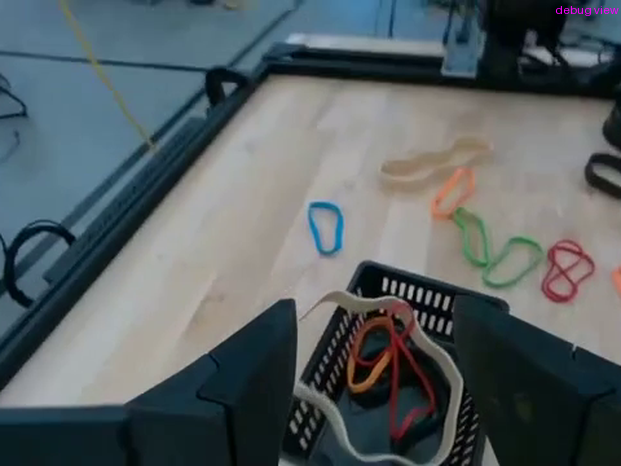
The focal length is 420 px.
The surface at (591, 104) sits 21.6 inches from the camera.
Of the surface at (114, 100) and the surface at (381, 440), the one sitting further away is the surface at (114, 100).
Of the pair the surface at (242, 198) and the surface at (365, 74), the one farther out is the surface at (365, 74).
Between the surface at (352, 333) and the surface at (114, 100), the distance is 105.3 inches.
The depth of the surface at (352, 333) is 12.1 inches.
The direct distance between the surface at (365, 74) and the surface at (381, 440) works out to 21.0 inches.
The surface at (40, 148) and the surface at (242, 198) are 87.4 inches apart.
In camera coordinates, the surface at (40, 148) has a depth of 87.1 inches.
